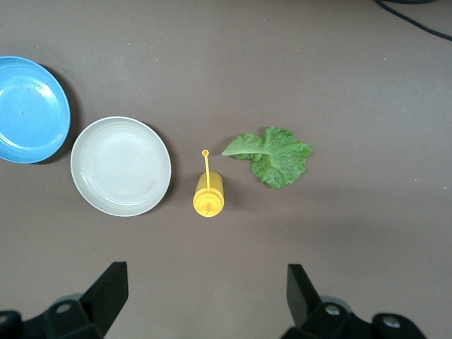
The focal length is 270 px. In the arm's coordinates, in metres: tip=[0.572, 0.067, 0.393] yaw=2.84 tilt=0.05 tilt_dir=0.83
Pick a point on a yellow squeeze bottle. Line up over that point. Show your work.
Yellow squeeze bottle: at (209, 198)
Where the gripper would land: (224, 169)
Gap right in the image ≈ -0.020 m
Gap up in the image ≈ -0.021 m
Image right, in the arm's axes = (cos(yaw), sin(yaw)) = (cos(2.84), sin(2.84)) = (-0.955, 0.297)
Image up, in the arm's axes = (-sin(yaw), cos(yaw)) = (-0.297, -0.955)
Move = gap right × image right + gap up × image up = -0.020 × (-0.955, 0.297) + (-0.021) × (-0.297, -0.955) = (0.025, 0.014) m
Goal = tip + move = (0.572, 0.067) + (0.025, 0.014) = (0.597, 0.081) m
Length of the move = √(0.025² + 0.014²) = 0.029 m
Lined up before the move (within 0.02 m)? 0.029 ≥ 0.02, so no
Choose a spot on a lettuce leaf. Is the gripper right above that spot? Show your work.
Lettuce leaf: at (277, 155)
Where the gripper would land: (224, 169)
Gap right in the image ≈ 0.103 m
Gap up in the image ≈ 0.029 m
Image right, in the arm's axes = (cos(yaw), sin(yaw)) = (cos(2.84), sin(2.84)) = (-0.955, 0.297)
Image up, in the arm's axes = (-sin(yaw), cos(yaw)) = (-0.297, -0.955)
Move = gap right × image right + gap up × image up = 0.103 × (-0.955, 0.297) + 0.029 × (-0.297, -0.955) = (-0.107, 0.003) m
Goal = tip + move = (0.572, 0.067) + (-0.107, 0.003) = (0.465, 0.070) m
Length of the move = √((-0.107)² + 0.003²) = 0.107 m
Lined up (within 0.02 m)? 0.107 ≥ 0.02, so no
